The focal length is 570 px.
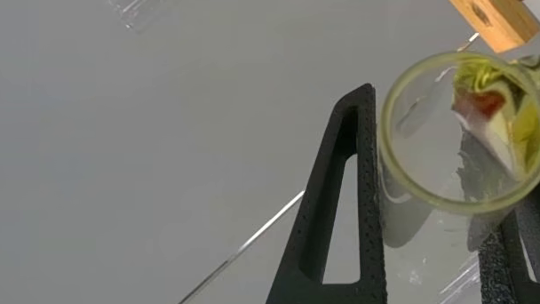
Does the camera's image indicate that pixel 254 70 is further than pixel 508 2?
Yes

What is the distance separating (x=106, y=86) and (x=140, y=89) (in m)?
0.024

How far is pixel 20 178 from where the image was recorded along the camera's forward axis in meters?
0.443

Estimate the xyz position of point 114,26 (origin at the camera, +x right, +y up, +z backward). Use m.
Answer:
(-0.108, 0.090, -0.428)

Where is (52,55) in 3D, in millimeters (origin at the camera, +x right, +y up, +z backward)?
(-149, 68, -433)

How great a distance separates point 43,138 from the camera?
43.9 cm

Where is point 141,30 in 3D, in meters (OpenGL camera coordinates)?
(-0.089, 0.087, -0.427)

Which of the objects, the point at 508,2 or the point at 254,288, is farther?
the point at 254,288

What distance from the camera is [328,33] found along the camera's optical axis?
41.7cm

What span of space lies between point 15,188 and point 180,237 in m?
0.119

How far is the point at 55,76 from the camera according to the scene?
1.423ft

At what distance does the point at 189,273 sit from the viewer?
44.1 centimetres

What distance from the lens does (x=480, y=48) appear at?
40.9 cm

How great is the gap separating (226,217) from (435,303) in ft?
0.564

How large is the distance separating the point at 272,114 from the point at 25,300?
0.221 m

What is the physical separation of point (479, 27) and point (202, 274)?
0.957 feet

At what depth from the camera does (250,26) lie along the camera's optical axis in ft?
1.382

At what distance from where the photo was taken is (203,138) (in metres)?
0.431

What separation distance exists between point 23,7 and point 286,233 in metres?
0.243

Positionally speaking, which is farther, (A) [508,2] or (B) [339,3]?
(B) [339,3]

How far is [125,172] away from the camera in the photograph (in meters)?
0.437
